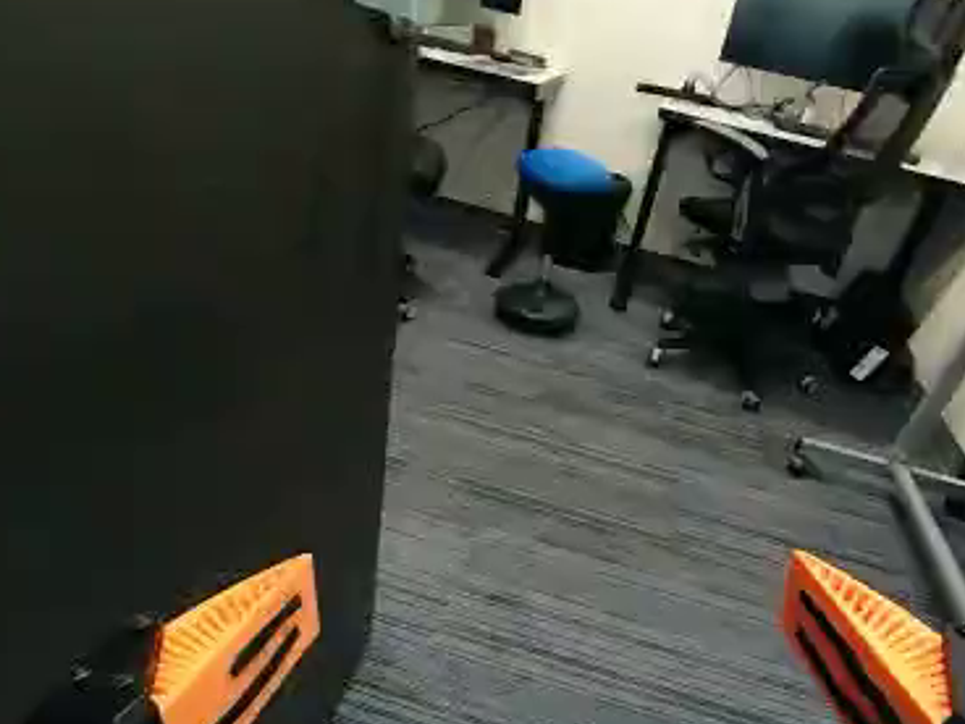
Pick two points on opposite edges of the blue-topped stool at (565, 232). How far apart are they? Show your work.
Real size ≈ 61.7 cm
Edges: (547, 335), (579, 154)
Apparent size = √((579 - 547)² + (335 - 154)²) = 184 px
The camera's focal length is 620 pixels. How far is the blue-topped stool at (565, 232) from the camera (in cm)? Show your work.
Distance from the camera = focal length · real size / apparent size = 620 · 61.7 / 184 = 207.9 cm
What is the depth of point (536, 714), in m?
1.080
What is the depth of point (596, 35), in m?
2.546
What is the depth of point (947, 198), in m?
2.476
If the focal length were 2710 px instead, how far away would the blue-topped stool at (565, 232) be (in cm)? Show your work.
Distance from the camera = focal length · real size / apparent size = 2710 · 61.7 / 184 = 908.7 cm
